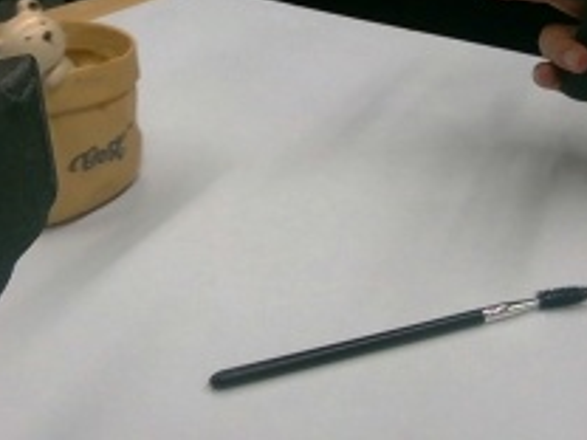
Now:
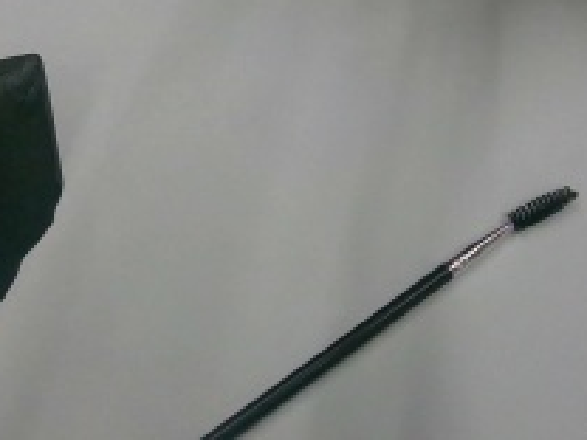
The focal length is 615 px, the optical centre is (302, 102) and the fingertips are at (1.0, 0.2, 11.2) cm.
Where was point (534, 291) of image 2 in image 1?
[553, 347]
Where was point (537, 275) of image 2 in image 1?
[556, 338]
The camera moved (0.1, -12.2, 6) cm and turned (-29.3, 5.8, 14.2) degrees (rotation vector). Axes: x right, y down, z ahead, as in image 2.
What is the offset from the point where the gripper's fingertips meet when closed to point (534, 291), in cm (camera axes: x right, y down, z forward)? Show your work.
Match in image 1: (553, 347)
Lens distortion: small
Corrected for the turn = (553, 347) rotated by (29.3, -5.8, -14.2) degrees = (484, -36)
Parallax in y = -36 - 291 = -327 px
Pixels from centre = -36 - 102 = -138 px
Depth = (focal length * move down - pixels from centre * move ahead) / parallax = (615 * (-12.2) - (-138) * 6) / (-327) = (-7503 - (-828)) / (-327) = -6675 / (-327) = 20.4 cm
Right of the camera = (x - centre x) * depth / focal length = (534 - 302) * 20.4 / 615 = 7.7 cm
Down from the camera = (y - centre y) * depth / focal length = (291 - 102) * 20.4 / 615 = 6.3 cm
Offset = (right, down, depth) - fingertips = (7.7, 6.3, 20.4) - (1.0, 0.2, 11.2) = (6.7, 6.1, 9.2) cm
Would the fingertips close on that exact spot? no
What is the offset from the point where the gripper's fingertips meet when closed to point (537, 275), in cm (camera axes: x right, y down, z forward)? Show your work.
Match in image 1: (556, 338)
Lens distortion: small
Corrected for the turn = (556, 338) rotated by (29.3, -5.8, -14.2) degrees = (486, -44)
Parallax in y = -44 - 275 = -319 px
Pixels from centre = -44 - 102 = -146 px
Depth = (focal length * move down - pixels from centre * move ahead) / parallax = (615 * (-12.2) - (-146) * 6) / (-319) = (-7503 - (-876)) / (-319) = -6627 / (-319) = 20.8 cm
Right of the camera = (x - centre x) * depth / focal length = (537 - 302) * 20.8 / 615 = 7.9 cm
Down from the camera = (y - centre y) * depth / focal length = (275 - 102) * 20.8 / 615 = 5.9 cm
Offset = (right, down, depth) - fingertips = (7.9, 5.9, 20.8) - (1.0, 0.2, 11.2) = (6.9, 5.7, 9.6) cm
Would the fingertips close on that exact spot? no
